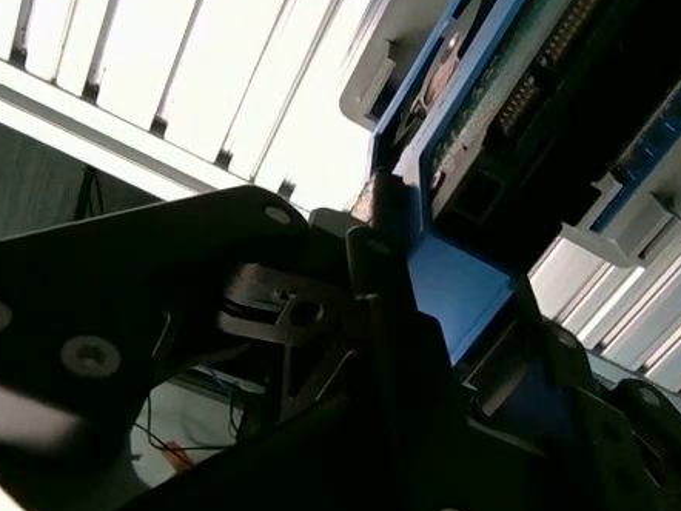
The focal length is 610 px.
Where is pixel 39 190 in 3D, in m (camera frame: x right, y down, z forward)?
(-0.620, -0.134, 1.322)

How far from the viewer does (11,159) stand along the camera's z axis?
1.294 meters

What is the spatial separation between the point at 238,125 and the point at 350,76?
7.2 centimetres

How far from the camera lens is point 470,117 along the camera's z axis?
139 millimetres

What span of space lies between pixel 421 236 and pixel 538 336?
31 mm

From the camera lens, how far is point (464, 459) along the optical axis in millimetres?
73

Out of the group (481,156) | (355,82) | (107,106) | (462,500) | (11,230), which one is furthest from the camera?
(11,230)

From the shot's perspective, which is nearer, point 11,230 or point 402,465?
point 402,465

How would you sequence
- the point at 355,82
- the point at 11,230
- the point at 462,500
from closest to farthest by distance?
the point at 462,500 < the point at 355,82 < the point at 11,230

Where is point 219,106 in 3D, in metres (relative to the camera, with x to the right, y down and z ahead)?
(-0.067, -0.083, 0.352)

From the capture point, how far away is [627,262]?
1.190 ft

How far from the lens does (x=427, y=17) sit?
0.309m

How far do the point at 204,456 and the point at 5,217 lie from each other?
69.4cm

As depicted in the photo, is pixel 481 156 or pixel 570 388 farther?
pixel 481 156

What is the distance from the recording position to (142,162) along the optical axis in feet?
1.226

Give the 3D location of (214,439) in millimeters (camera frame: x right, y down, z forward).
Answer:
(-294, 436, 1451)

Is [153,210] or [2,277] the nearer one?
[2,277]

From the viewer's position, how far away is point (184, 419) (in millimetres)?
1425

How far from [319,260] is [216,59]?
25.8cm

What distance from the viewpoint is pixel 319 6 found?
0.320 metres

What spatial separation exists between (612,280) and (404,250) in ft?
1.006

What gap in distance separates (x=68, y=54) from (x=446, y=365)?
32.9cm

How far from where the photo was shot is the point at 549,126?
114 millimetres
